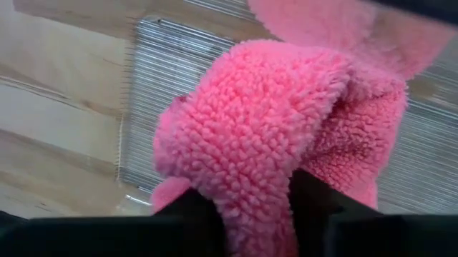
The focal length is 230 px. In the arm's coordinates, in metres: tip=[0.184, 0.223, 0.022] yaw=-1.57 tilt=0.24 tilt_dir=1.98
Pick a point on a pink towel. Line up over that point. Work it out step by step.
Pink towel: at (255, 178)
Going straight down, the gripper lands at: (256, 167)
Offset right in the picture ≈ 0.003 m
Offset up in the picture ≈ 0.020 m (measured in the arm's xy plane; from this camera angle, the point appears below the landing spot)
Picture right, in the arm's axes = (cos(yaw), sin(yaw)) = (cos(-1.57), sin(-1.57)) = (0.001, -1.000)
Picture up, in the arm's axes = (-sin(yaw), cos(yaw)) = (1.000, 0.001)
Move = offset right * picture right + offset up * picture up = 0.003 * (0.001, -1.000) + 0.020 * (1.000, 0.001) = (0.020, -0.003) m
Target = tip + move = (0.184, 0.223) + (0.020, -0.003) = (0.204, 0.220) m
Length of the move = sqrt(0.020^2 + (-0.003)^2) = 0.02022 m
Lined up before the move (within 0.02 m)? 0.02022 >= 0.02, so no
